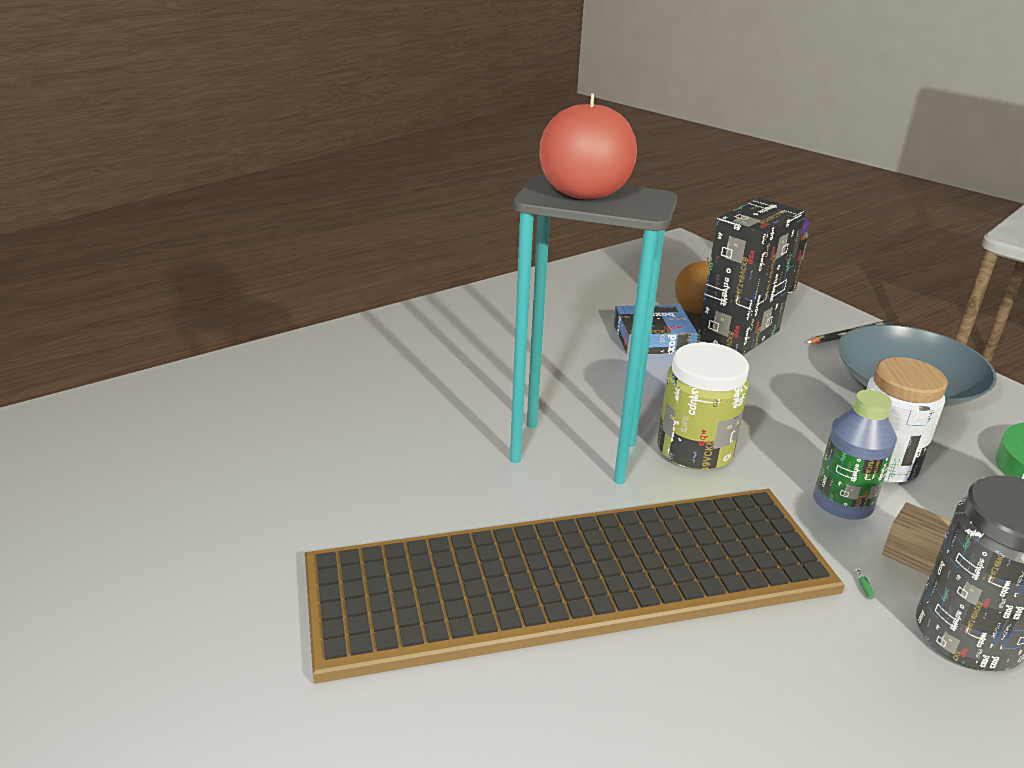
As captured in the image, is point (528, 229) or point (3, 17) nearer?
point (528, 229)

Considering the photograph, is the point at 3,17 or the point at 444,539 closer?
the point at 444,539

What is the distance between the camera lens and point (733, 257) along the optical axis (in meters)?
1.023

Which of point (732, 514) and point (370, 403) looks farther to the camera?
point (370, 403)

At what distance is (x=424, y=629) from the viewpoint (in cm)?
66.6

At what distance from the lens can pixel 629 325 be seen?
107.1cm

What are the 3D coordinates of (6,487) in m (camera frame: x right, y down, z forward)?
(-0.471, 0.096, 0.811)

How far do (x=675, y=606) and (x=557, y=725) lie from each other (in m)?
0.142

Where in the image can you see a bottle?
(856,458)

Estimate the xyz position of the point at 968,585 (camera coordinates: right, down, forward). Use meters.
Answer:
(0.335, 0.148, 0.639)

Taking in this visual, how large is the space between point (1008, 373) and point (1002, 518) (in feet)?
6.548

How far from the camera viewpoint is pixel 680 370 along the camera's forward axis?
0.830m

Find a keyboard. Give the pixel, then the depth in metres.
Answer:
(554, 581), 0.710 metres

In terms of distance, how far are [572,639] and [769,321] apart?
57.1 centimetres

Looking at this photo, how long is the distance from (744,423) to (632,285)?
0.351m

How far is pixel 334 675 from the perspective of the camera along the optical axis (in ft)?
2.081

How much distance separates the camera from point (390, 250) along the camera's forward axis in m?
2.894

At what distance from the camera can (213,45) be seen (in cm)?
318.0

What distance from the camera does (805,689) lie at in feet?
2.125
